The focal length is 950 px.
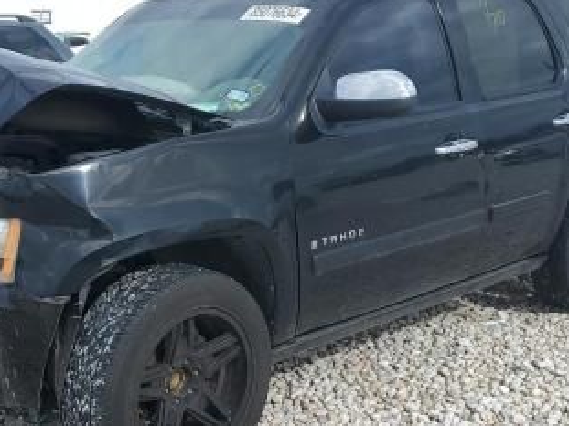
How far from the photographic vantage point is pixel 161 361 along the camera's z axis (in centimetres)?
331

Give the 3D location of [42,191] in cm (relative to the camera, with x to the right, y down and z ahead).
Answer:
(-78, -7, 303)

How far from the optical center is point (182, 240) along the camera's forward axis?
10.9 feet

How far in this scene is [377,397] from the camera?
4314mm

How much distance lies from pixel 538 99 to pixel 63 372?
290cm

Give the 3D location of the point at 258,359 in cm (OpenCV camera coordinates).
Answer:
(-10, 54, 352)

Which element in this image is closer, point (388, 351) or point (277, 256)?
point (277, 256)

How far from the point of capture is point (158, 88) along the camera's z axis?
13.4 feet

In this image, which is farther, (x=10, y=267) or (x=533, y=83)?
(x=533, y=83)

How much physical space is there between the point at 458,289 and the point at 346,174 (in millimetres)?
1132

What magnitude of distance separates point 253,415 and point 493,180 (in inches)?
70.8

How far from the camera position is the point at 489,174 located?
181 inches

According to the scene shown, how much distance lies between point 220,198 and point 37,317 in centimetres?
78

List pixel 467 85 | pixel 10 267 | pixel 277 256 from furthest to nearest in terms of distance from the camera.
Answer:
pixel 467 85
pixel 277 256
pixel 10 267

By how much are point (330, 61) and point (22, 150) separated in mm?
1338

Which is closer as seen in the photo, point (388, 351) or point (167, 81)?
point (167, 81)

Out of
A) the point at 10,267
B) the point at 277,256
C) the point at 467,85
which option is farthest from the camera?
the point at 467,85

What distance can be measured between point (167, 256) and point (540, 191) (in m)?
2.30

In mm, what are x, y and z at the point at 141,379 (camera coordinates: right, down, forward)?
(-480, 561, 3168)

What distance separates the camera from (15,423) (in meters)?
3.30

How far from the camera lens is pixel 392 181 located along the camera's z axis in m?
4.08

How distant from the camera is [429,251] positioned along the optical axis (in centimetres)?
433

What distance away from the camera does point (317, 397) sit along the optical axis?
4.29 meters
